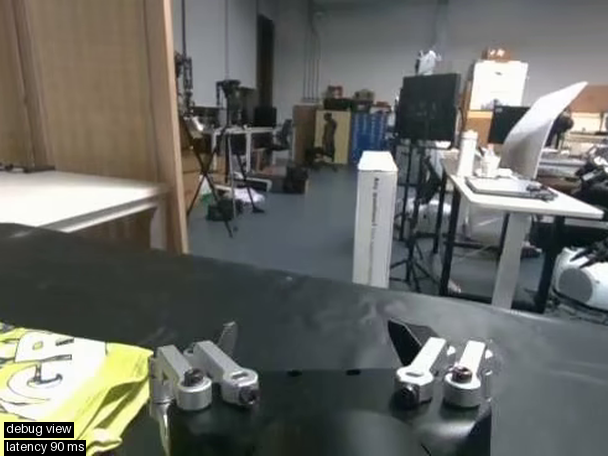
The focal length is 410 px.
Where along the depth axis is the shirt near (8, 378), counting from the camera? 0.34 metres
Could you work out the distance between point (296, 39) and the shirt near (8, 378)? 7.61 metres
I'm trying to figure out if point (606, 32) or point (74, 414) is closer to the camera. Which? point (74, 414)
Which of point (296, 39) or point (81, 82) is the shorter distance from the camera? point (81, 82)
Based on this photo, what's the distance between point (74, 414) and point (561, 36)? 8.08 metres
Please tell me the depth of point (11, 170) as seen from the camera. 1.49 metres
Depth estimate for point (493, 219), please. 3.20 metres
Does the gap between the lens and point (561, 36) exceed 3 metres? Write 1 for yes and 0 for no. 1
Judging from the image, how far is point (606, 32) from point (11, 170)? 7.96 metres
